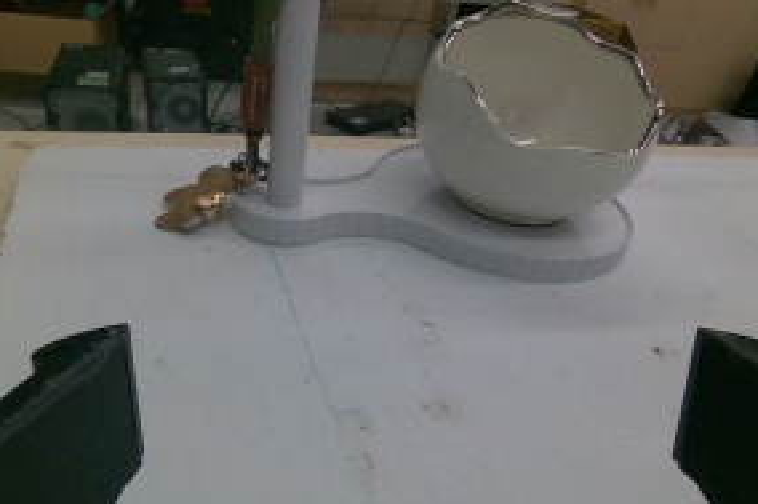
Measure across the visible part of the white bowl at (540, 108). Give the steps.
Real size ≈ 12.5 cm
Edges: (438, 48), (626, 185)
Size in pixels = sqrt((626 - 438)^2 + (185 - 48)^2) = 233 px
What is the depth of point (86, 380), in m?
0.074
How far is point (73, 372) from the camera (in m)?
0.072
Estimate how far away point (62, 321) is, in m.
0.239
